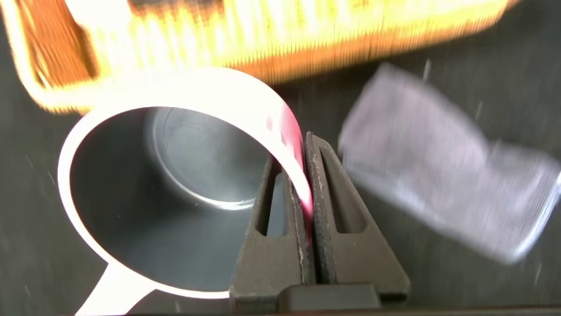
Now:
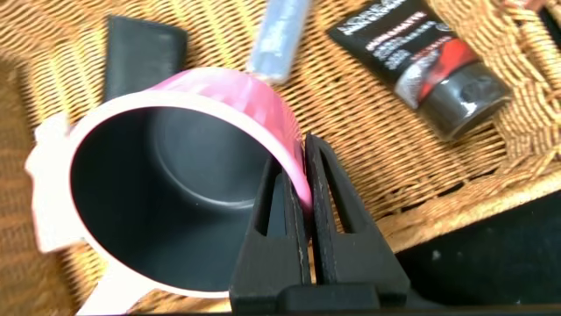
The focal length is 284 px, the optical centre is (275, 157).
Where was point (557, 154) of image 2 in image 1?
out of view
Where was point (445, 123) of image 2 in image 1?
out of view
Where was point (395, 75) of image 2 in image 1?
out of view
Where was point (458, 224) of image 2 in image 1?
[461, 5]
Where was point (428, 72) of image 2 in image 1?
out of view
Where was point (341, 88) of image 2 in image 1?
out of view
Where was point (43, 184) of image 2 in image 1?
out of view
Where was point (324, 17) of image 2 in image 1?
out of view
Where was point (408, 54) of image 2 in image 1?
out of view
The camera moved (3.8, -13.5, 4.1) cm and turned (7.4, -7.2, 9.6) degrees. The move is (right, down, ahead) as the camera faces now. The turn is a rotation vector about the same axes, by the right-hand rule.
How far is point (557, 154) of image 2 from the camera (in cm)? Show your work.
In image 1: out of view, so can't triangulate
Depth ≈ 14.8 cm
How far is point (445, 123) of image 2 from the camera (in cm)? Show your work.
In image 1: out of view, so can't triangulate
Depth ≈ 17.2 cm
